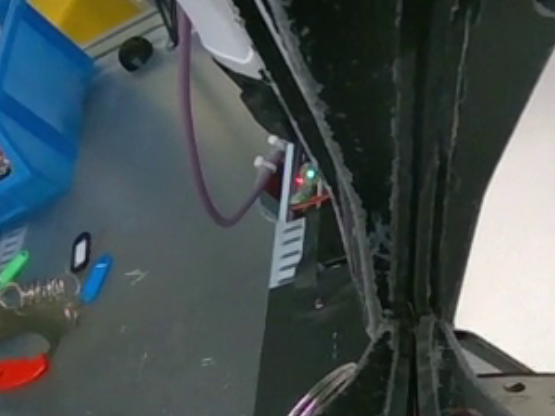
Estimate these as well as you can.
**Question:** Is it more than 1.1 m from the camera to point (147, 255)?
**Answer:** no

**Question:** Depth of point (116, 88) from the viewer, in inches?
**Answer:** 36.3 in

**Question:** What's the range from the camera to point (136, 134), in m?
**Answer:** 0.845 m

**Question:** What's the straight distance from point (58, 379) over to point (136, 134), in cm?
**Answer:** 26.0 cm

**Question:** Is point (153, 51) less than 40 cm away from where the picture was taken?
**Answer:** no

